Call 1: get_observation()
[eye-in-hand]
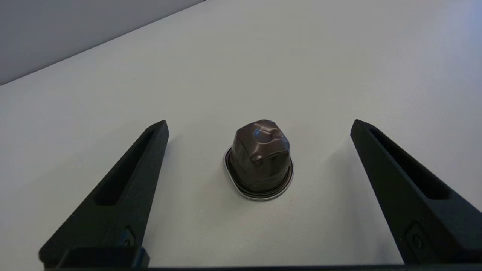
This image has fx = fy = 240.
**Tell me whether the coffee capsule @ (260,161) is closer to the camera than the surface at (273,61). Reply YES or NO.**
YES.

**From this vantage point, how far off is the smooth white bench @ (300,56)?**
0.193 m.

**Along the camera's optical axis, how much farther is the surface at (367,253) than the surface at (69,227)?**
0.048 m.

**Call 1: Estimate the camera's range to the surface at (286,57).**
0.192 m.

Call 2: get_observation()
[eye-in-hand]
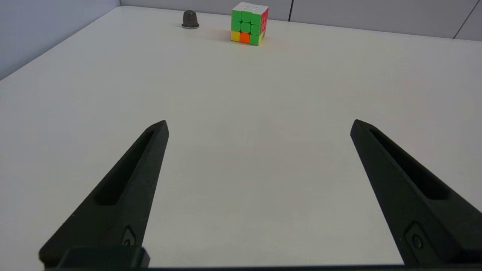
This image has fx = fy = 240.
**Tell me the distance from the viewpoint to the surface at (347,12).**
0.575 m.

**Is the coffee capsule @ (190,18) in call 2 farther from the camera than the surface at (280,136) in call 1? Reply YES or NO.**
YES.

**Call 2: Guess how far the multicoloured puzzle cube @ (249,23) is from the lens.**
0.440 m.

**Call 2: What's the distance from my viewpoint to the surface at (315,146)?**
0.270 m.

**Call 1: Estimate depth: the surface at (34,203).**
0.125 m.

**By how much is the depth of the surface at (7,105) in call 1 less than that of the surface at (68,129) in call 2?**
0.099 m.

